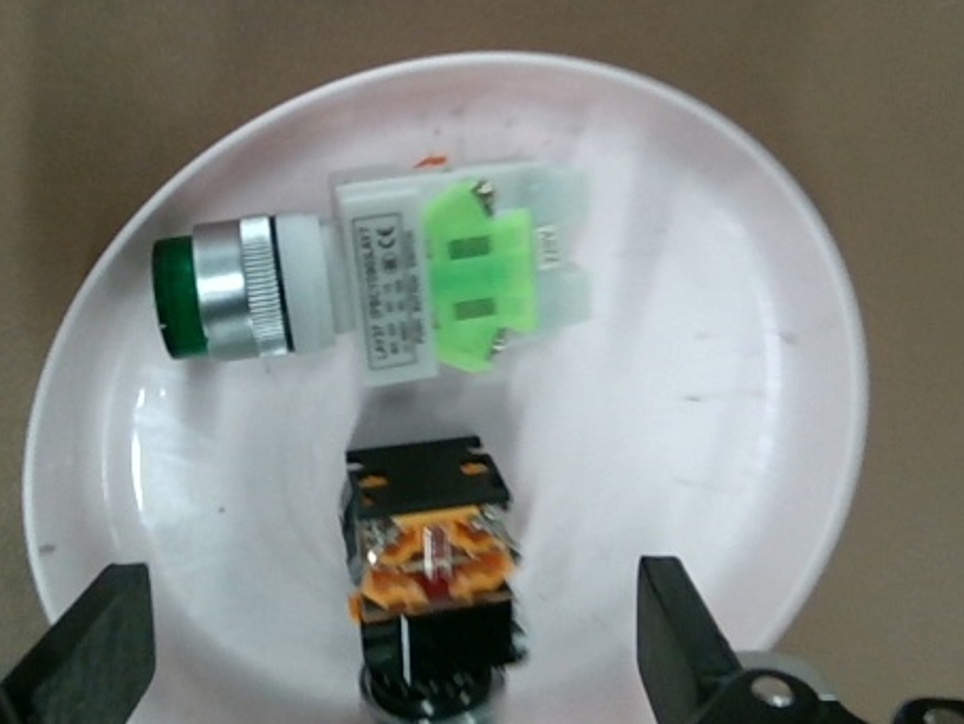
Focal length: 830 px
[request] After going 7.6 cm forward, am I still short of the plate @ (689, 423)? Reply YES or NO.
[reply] NO.
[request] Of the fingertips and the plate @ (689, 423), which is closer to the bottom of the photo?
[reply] The fingertips are closer to the bottom edge than the plate @ (689, 423).
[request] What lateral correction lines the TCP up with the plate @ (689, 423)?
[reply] 6.9 cm to the right, roughly.
